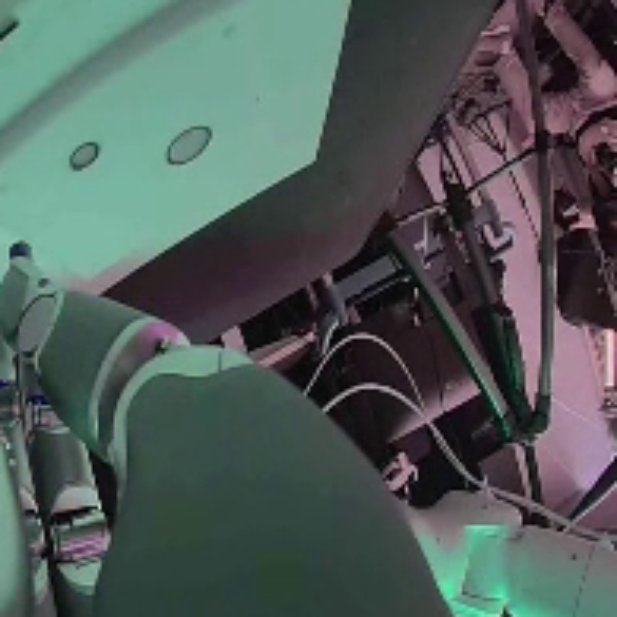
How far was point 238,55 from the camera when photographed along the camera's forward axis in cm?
16.7

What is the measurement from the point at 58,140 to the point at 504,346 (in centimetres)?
73.5

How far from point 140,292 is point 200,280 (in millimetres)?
75

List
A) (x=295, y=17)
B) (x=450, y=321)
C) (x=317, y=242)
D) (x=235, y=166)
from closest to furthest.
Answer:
(x=295, y=17) → (x=235, y=166) → (x=317, y=242) → (x=450, y=321)

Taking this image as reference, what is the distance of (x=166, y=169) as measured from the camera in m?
0.196

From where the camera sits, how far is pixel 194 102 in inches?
6.77

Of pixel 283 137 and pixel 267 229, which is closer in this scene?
pixel 283 137

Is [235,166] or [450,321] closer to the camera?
[235,166]

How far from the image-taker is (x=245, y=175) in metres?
0.260

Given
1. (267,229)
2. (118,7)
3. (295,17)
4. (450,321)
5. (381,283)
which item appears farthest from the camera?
(381,283)

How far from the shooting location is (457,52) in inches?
11.05

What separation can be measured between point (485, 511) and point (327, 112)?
0.394 metres

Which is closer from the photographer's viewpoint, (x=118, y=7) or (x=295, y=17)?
(x=118, y=7)

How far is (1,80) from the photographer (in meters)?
0.102

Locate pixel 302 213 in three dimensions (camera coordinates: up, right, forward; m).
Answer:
(0.068, -0.004, 0.393)

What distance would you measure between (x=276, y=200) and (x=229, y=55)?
0.564ft

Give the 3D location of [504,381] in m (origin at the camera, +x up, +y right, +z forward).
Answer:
(-0.082, 0.348, 0.741)

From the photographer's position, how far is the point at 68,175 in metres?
0.150

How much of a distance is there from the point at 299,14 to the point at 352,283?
1.315 metres

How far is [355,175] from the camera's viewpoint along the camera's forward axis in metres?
0.387

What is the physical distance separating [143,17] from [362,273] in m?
1.384

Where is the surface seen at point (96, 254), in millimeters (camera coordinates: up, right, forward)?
(28, -115, 220)

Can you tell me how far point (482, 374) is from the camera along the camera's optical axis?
0.704 m
